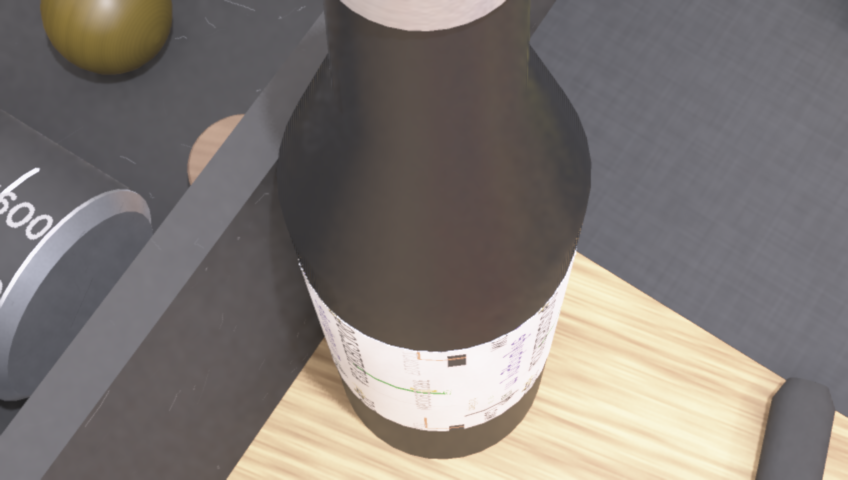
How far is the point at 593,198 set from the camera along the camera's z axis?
0.377 meters

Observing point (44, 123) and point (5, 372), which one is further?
point (44, 123)

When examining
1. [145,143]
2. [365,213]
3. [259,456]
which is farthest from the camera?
[145,143]

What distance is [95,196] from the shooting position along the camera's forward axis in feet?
1.036

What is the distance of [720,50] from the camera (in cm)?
39.5

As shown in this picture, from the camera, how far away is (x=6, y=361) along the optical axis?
1.014ft

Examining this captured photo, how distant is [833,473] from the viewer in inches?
13.63

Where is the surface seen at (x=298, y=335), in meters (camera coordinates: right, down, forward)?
(-0.035, 0.026, 0.337)

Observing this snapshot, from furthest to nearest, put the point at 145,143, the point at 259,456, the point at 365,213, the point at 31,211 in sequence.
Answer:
the point at 145,143 > the point at 259,456 > the point at 31,211 > the point at 365,213

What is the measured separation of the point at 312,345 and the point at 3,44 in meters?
0.148

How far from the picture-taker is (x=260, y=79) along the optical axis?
392 millimetres

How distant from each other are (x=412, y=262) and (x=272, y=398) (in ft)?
0.492

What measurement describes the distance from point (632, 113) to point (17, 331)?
0.198 metres

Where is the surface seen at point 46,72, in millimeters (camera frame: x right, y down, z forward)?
(-122, -54, 394)

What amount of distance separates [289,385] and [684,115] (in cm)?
15.0

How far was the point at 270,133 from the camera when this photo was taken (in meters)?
0.255

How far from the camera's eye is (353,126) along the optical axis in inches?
7.54

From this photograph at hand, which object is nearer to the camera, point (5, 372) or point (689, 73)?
point (5, 372)

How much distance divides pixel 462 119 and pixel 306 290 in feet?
0.489

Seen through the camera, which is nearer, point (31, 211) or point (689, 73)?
point (31, 211)

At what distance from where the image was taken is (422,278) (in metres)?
0.213

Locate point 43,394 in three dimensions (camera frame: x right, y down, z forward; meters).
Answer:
(-0.074, 0.030, 0.236)

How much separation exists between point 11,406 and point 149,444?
100 mm
